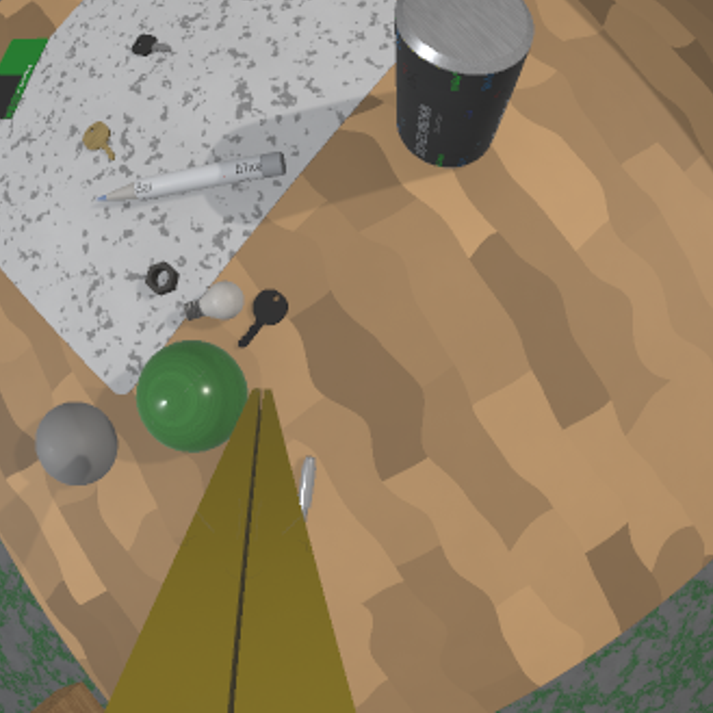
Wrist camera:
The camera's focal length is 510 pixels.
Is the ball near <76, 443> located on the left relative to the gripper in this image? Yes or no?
Yes.
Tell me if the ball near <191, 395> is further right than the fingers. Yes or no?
No.
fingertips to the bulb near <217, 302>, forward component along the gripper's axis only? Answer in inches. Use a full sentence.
Depth-wise, along the approach, the bulb near <217, 302> lies in front of the fingers by 5.7 inches.
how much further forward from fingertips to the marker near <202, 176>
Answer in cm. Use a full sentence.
The along-axis distance from the fingertips to the marker near <202, 176> works out to 20.3 centimeters.
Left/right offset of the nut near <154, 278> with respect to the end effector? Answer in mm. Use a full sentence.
The sideways correction needed to align the end effector with the nut near <154, 278> is 86 millimeters left.
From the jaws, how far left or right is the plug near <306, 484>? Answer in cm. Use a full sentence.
The side-to-side move that centers the gripper on the plug near <306, 484> is 1.8 centimeters right.
